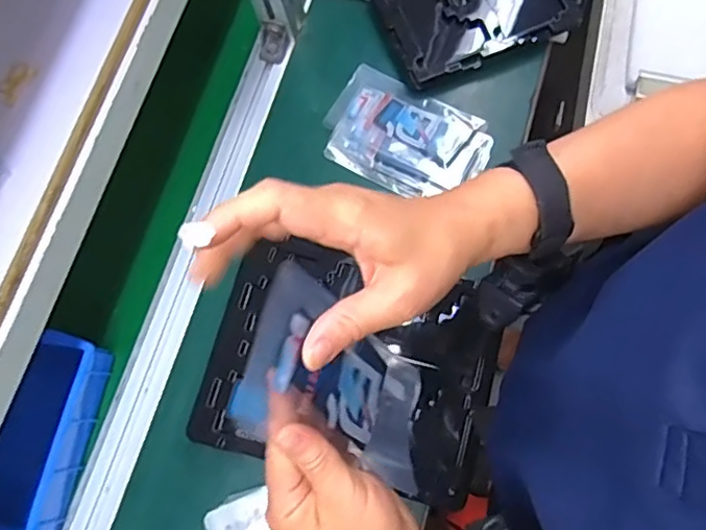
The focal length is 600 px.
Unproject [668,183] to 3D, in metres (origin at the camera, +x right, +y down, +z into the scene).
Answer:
(0.200, -0.052, 0.360)

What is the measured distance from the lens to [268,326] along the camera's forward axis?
0.340 metres

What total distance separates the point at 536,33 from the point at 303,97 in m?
0.288

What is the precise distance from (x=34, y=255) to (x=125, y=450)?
10.77 inches

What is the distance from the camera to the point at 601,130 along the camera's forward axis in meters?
0.367

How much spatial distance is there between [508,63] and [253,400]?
52.4cm

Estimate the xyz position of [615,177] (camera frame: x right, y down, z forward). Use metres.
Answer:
(0.168, -0.056, 0.365)

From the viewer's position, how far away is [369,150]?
68.5cm

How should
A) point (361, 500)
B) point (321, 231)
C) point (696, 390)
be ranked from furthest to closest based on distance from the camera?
point (361, 500)
point (321, 231)
point (696, 390)

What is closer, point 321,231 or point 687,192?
point 321,231

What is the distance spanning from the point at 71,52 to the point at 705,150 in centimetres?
54.1

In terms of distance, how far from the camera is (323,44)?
728mm

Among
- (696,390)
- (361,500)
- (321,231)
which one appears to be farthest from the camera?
(361,500)

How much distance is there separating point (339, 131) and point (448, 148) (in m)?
0.130

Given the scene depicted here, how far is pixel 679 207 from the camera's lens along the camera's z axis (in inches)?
14.24

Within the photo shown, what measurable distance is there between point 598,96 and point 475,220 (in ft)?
1.612

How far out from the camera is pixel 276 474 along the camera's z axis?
1.110 ft

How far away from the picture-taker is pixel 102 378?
644 mm

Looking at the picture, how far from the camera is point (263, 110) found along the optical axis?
72.6 cm

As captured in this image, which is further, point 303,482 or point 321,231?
point 303,482

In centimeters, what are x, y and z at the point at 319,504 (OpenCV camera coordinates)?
(-1.6, 12.8, 33.2)

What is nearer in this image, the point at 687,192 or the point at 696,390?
the point at 696,390

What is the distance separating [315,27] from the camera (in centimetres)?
73.0
